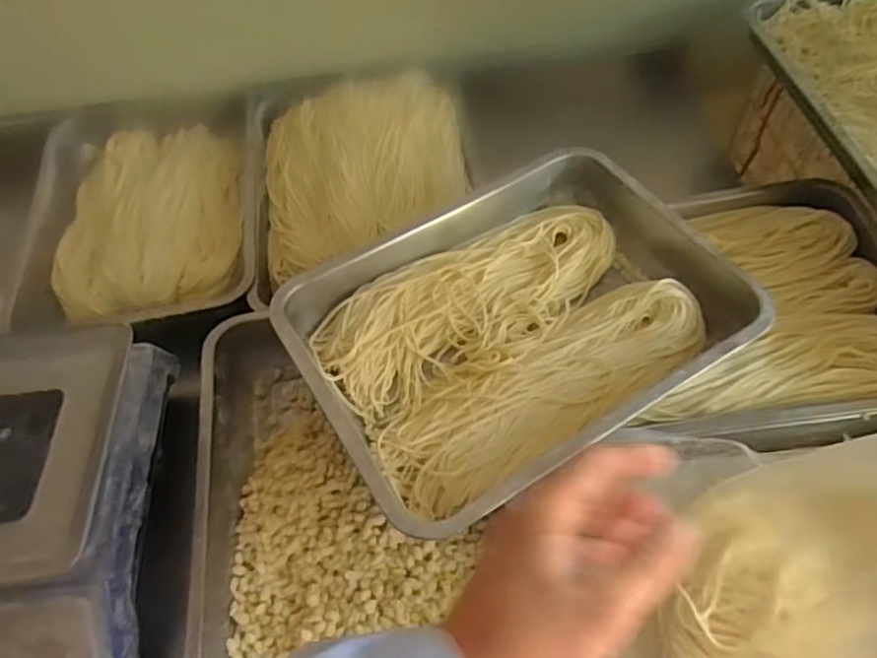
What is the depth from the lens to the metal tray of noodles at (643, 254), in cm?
61.3
